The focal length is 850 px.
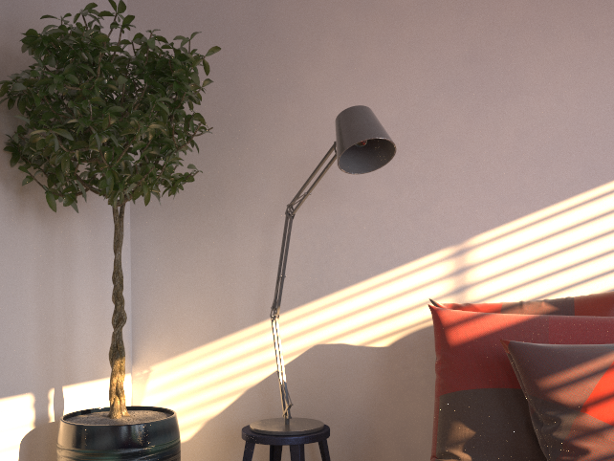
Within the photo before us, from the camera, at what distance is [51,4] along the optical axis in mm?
3446

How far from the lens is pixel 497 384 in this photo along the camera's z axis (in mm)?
2417

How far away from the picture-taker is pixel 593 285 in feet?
9.73

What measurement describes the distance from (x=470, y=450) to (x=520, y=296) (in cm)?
89

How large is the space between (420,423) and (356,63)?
143 centimetres

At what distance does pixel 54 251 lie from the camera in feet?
11.2

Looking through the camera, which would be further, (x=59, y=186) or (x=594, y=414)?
(x=59, y=186)

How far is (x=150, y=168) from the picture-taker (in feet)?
9.96

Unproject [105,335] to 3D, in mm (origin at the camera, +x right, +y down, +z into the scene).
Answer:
(-854, 449, 3660)

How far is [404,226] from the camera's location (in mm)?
3287

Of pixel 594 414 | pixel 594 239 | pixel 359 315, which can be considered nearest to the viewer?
pixel 594 414

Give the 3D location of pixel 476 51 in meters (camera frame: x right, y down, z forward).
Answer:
(0.63, -0.67, 3.19)

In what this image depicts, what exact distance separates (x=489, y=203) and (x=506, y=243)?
16 centimetres

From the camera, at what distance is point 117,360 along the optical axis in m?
3.13

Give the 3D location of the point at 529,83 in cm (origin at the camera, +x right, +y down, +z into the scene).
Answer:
(81, -54, 310)

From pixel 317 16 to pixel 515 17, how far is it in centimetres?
80

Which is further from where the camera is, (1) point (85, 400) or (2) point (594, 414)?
(1) point (85, 400)

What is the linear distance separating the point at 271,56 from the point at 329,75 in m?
0.28

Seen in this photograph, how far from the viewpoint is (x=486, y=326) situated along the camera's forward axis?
2.57 m

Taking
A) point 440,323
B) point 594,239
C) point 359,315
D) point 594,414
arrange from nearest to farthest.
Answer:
point 594,414
point 440,323
point 594,239
point 359,315

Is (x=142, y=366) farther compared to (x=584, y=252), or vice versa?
(x=142, y=366)

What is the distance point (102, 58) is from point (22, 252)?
0.79 metres

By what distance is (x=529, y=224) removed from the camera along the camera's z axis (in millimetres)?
3077
